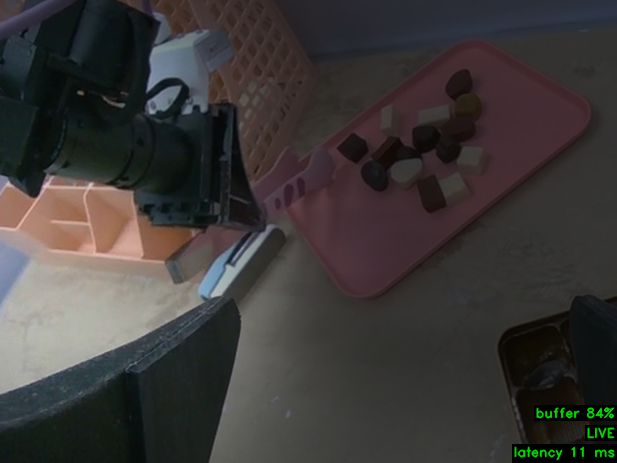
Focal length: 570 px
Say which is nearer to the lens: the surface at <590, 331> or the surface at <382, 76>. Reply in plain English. It's the surface at <590, 331>.
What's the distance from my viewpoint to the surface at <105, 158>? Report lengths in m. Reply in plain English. Maybe 0.402 meters.
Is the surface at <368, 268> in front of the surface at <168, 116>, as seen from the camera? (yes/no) no
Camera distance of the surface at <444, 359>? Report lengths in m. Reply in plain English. Roughly 0.460 meters.
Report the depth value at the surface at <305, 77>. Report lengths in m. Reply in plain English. About 0.752 meters from the camera.
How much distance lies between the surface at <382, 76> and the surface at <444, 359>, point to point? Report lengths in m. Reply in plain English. The distance is about 0.391 meters.
